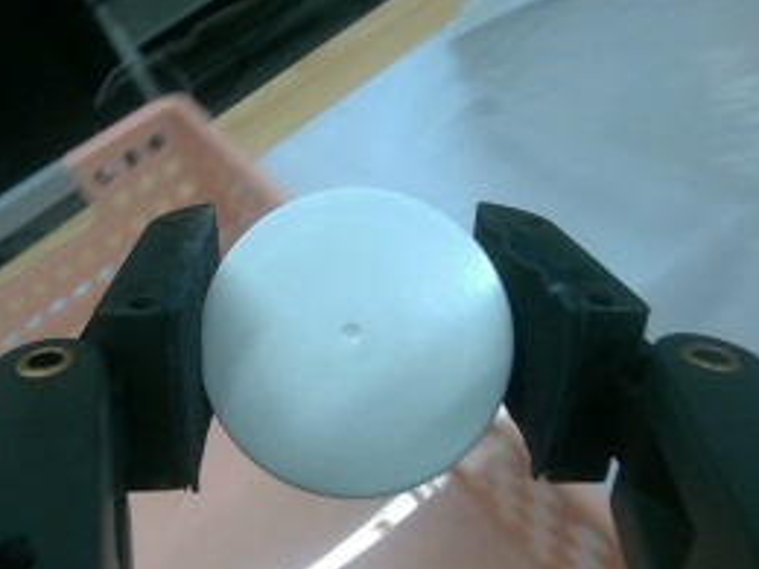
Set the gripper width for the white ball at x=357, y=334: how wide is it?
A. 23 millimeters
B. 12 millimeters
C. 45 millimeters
C

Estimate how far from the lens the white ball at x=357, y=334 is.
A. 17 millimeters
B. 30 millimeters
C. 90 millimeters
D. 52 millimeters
C

